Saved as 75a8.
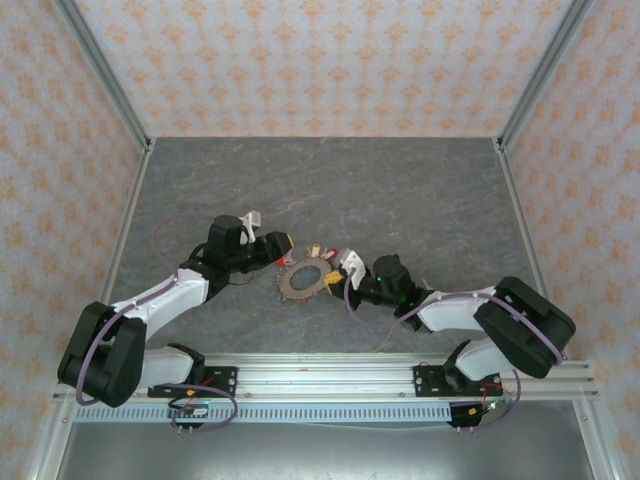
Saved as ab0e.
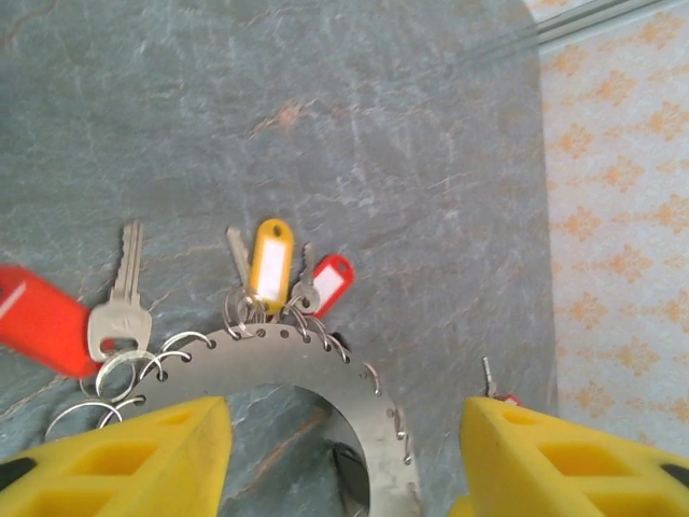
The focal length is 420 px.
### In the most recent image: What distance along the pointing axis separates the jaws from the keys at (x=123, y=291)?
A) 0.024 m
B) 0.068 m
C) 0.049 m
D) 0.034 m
B) 0.068 m

